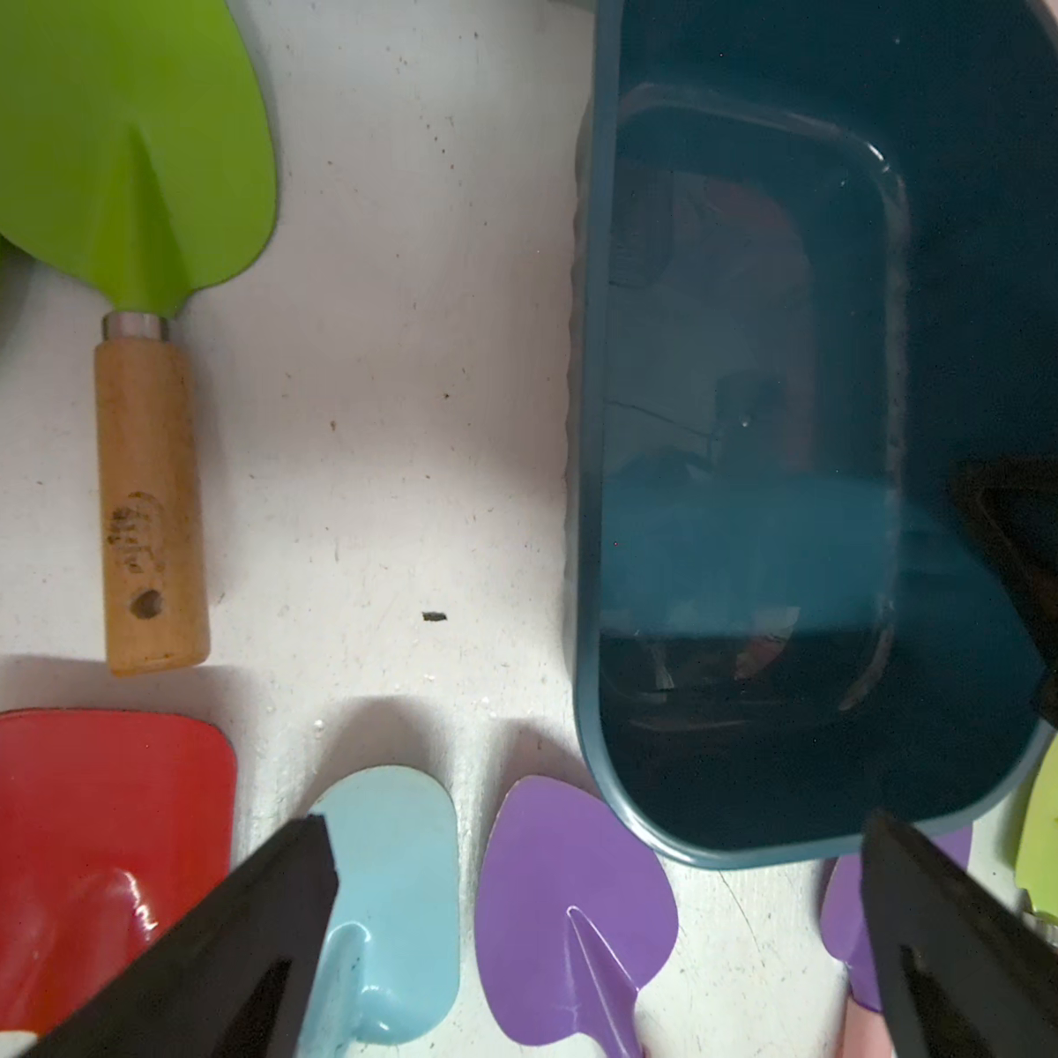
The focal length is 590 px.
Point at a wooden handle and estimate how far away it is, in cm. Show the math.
Location: (145, 416)
Endpoints: (139, 338), (159, 669)
Apparent span = √((159 - 139)² + (669 - 338)²) = 332 px
Physical span ≈ 7.9 cm
Distance = focal length × physical span / apparent span = 590 × 7.9 / 332 = 14.0 cm
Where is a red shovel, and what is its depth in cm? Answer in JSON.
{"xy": [92, 799], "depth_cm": 15.9}
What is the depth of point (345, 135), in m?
0.18
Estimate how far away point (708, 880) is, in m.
0.23
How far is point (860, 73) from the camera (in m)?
0.20
